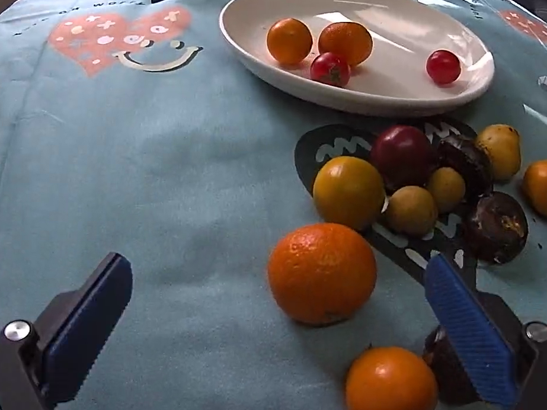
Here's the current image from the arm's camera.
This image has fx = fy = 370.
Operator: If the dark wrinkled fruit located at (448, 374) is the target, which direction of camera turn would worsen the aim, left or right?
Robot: left
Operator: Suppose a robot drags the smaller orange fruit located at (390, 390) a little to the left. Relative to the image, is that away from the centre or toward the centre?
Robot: toward the centre
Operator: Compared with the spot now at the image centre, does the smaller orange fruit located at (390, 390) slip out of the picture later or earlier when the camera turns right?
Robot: later
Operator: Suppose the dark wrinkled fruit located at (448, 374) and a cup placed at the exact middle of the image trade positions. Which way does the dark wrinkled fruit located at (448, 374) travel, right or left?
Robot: left
